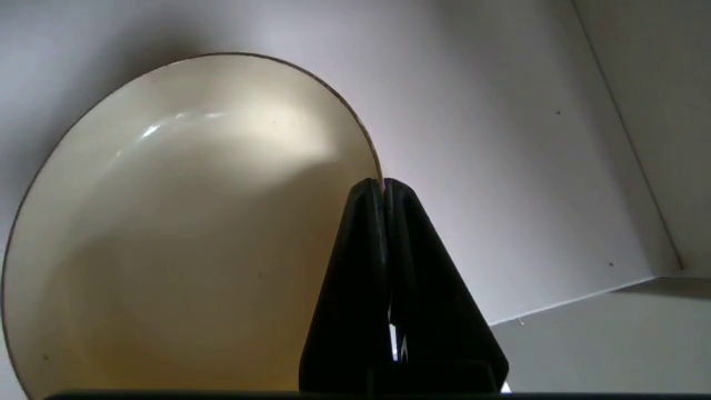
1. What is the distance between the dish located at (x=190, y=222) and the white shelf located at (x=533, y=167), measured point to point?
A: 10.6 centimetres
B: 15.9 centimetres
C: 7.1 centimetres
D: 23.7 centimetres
B: 15.9 centimetres
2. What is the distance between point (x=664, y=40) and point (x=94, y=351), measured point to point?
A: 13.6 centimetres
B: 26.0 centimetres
B: 26.0 centimetres
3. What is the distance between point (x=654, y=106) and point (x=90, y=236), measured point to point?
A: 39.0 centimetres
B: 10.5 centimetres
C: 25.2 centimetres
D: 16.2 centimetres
C: 25.2 centimetres
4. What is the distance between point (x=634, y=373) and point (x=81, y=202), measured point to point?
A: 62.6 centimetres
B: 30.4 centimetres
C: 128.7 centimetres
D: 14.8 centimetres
B: 30.4 centimetres
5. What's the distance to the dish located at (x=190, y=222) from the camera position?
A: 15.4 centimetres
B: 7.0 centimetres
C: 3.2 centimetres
A: 15.4 centimetres
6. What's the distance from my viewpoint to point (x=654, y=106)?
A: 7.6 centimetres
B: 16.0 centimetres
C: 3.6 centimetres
B: 16.0 centimetres
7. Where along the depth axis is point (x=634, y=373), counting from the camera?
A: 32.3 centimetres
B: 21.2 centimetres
B: 21.2 centimetres
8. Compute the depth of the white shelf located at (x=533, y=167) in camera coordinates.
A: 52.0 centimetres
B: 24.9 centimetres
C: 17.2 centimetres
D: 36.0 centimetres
C: 17.2 centimetres
